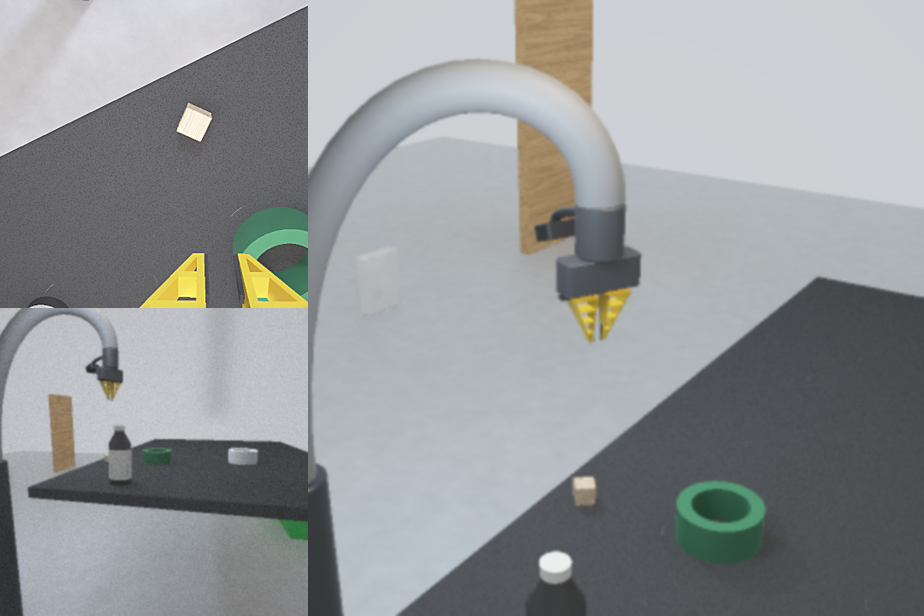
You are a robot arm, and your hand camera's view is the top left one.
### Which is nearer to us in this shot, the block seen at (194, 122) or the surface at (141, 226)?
block seen at (194, 122)

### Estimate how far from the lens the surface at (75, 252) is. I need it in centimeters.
43.1

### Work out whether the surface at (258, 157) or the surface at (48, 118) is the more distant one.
surface at (48, 118)

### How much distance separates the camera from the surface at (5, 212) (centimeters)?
42.4

